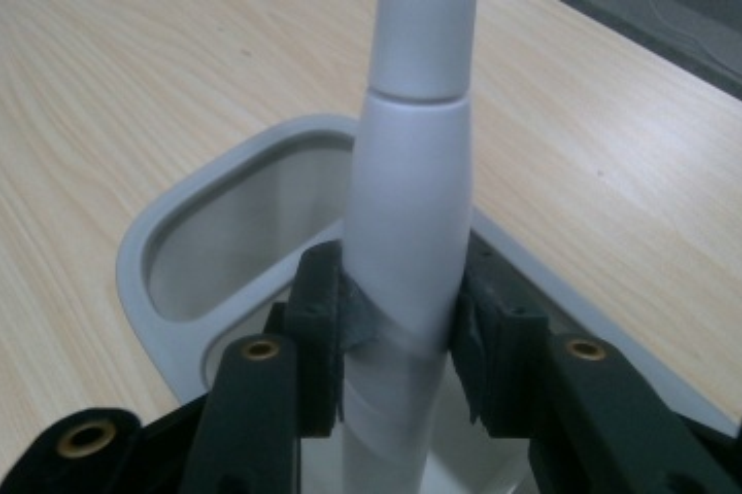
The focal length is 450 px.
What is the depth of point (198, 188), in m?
0.116
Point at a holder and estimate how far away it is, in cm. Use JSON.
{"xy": [139, 256], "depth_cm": 10.4}
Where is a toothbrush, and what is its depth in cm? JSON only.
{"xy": [409, 225], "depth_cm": 8.0}
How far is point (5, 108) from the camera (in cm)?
27.4
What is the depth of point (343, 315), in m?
0.086
